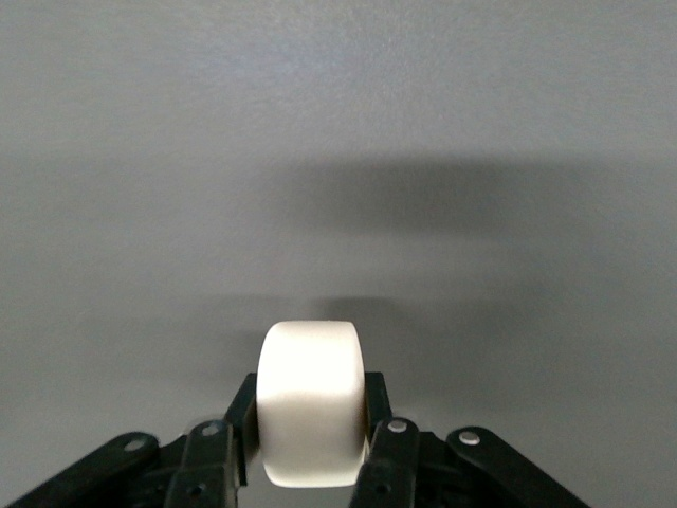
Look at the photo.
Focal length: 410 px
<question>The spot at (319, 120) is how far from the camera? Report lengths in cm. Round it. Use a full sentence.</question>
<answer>The z-distance from the camera to the spot at (319, 120) is 17 centimeters.</answer>
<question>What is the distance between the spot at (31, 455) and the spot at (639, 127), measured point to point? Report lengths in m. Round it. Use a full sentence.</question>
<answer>The real-world distance between the spot at (31, 455) and the spot at (639, 127) is approximately 0.37 meters.</answer>
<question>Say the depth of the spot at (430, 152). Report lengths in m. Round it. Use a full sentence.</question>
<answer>From where the picture was taken, the spot at (430, 152) is about 0.18 meters away.</answer>
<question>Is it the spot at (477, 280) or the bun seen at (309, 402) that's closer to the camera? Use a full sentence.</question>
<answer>Looking at the spot at (477, 280) and the bun seen at (309, 402), what sits nearer the lens is the bun seen at (309, 402).</answer>
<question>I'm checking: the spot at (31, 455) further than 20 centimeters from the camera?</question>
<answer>Yes.</answer>
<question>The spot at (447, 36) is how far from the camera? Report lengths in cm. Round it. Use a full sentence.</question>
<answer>The distance between the lens and the spot at (447, 36) is 16 centimeters.</answer>
